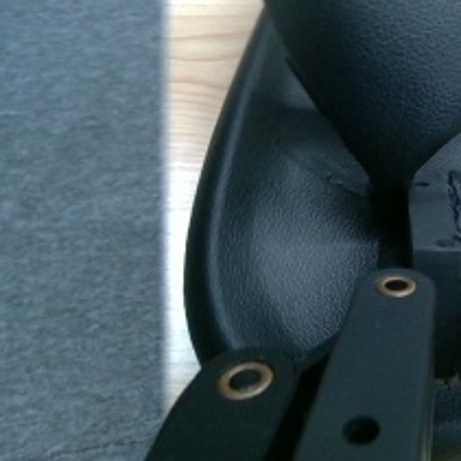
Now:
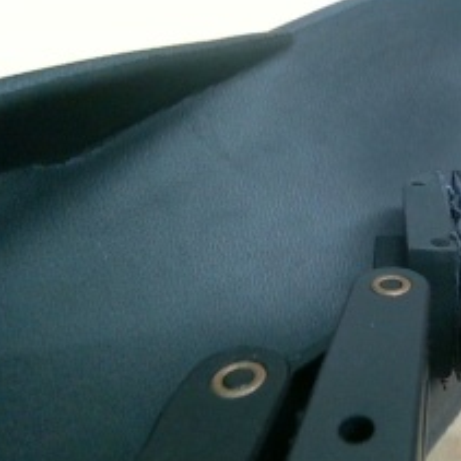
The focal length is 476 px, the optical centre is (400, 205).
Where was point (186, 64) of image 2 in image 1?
out of view
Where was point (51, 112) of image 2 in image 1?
out of view
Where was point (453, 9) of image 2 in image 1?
out of view
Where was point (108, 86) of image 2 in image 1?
out of view
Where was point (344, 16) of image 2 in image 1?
out of view
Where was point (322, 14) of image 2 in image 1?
out of view
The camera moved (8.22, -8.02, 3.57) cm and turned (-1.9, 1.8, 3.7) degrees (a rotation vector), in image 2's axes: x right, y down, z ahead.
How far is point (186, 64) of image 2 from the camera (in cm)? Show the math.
Match in image 1: out of view, so can't triangulate
Depth by eye ≈ 11.2 cm
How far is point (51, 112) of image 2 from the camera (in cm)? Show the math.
Match in image 1: out of view, so can't triangulate
Depth by eye ≈ 9.8 cm
